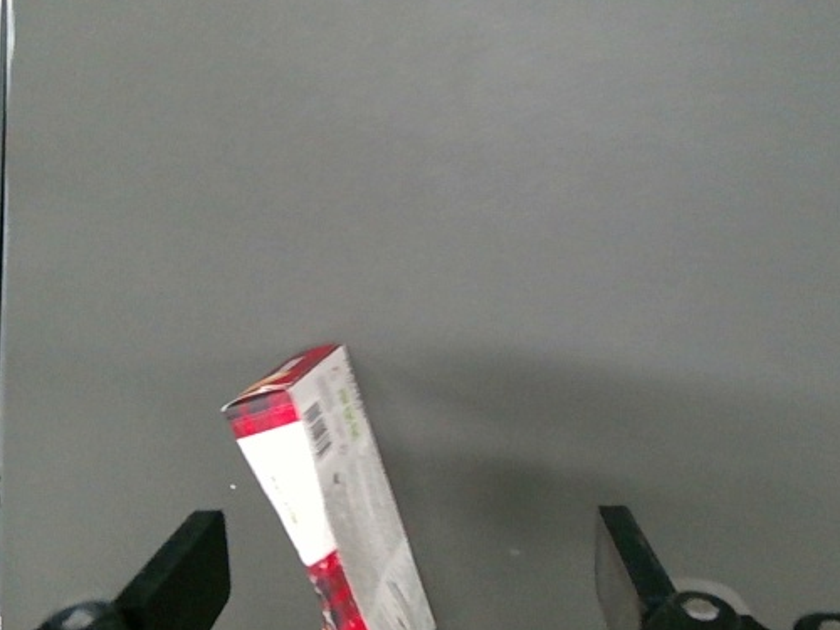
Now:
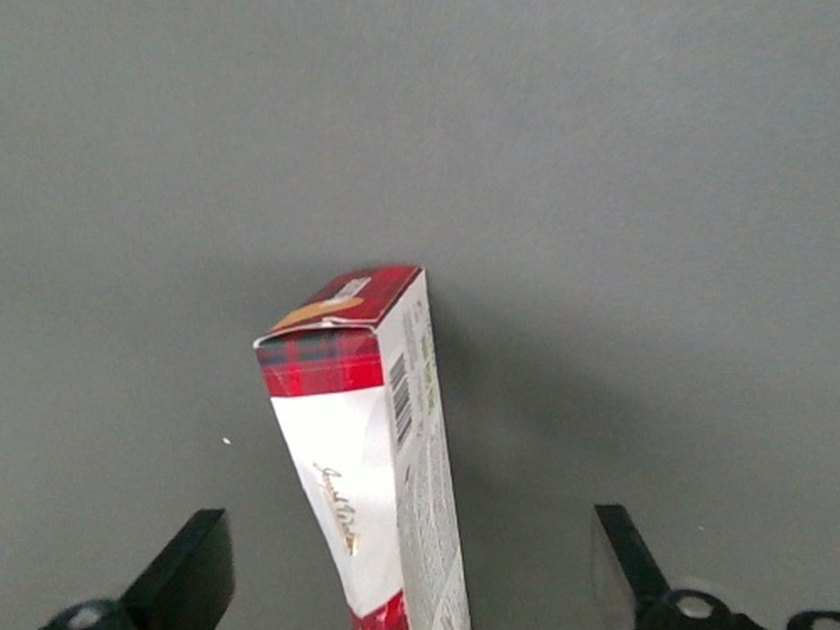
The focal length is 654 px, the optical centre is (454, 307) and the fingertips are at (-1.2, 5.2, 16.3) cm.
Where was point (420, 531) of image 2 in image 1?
[360, 520]
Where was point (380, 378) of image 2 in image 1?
[296, 417]
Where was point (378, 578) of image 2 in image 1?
[317, 541]
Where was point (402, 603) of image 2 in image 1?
[337, 559]
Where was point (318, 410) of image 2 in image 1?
[263, 442]
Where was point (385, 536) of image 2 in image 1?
[317, 515]
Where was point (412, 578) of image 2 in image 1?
[350, 548]
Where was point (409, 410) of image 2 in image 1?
[327, 436]
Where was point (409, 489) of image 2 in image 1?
[341, 490]
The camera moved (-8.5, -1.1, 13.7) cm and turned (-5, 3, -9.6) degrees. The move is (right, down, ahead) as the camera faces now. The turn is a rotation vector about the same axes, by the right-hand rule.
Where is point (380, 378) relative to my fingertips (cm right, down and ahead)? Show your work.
Match in image 1: (296, 417)
Lens distortion: small
Corrected for the turn = (296, 417) rotated by (5, -3, 9.6) degrees = (249, 330)
Disparity in x = 249 - 380 = -131 px
Pixels from centre = 249 - 454 = -205 px
Depth = (focal length × move right - pixels from centre × move ahead) / disparity = (654 × (-8.5) - (-205) × 13.7) / (-131) = (-5559 - (-2808.5)) / (-131) = -2750.5 / (-131) = 21.0 cm
Right of the camera = (x - centre x) × depth / focal length = (380 - 454) × 21.0 / 654 = -2.4 cm
Down from the camera = (y - centre y) × depth / focal length = (378 - 307) × 21.0 / 654 = 2.3 cm
From the fingertips = (right, down, depth) - fingertips = (-2.4, 2.3, 21.0) - (-1.2, 5.2, 16.3) = (-1.2, -2.9, 4.7) cm
Between the fingers? no
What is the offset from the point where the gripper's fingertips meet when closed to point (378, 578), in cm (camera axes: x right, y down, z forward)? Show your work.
Match in image 1: (317, 541)
Lens distortion: small
Corrected for the turn = (317, 541) rotated by (5, -3, 9.6) degrees = (253, 453)
Disparity in x = 253 - 378 = -125 px
Pixels from centre = 253 - 454 = -201 px
Depth = (focal length × move right - pixels from centre × move ahead) / disparity = (654 × (-8.5) - (-201) × 13.7) / (-125) = (-5559 - (-2753.7)) / (-125) = -2805.3 / (-125) = 22.4 cm
Right of the camera = (x - centre x) × depth / focal length = (378 - 454) × 22.4 / 654 = -2.6 cm
Down from the camera = (y - centre y) × depth / focal length = (578 - 307) × 22.4 / 654 = 9.3 cm
From the fingertips = (right, down, depth) - fingertips = (-2.6, 9.3, 22.4) - (-1.2, 5.2, 16.3) = (-1.4, 4.1, 6.1) cm
Between the fingers? no
